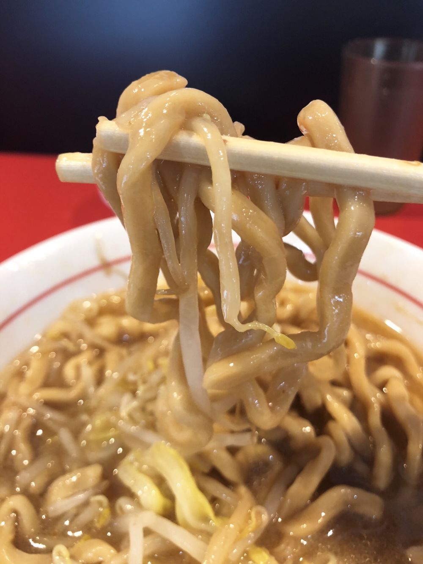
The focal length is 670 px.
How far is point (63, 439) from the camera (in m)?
0.264
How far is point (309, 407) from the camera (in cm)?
26.8
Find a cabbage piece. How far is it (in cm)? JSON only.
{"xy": [181, 487], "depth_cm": 23.9}
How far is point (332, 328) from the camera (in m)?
0.209
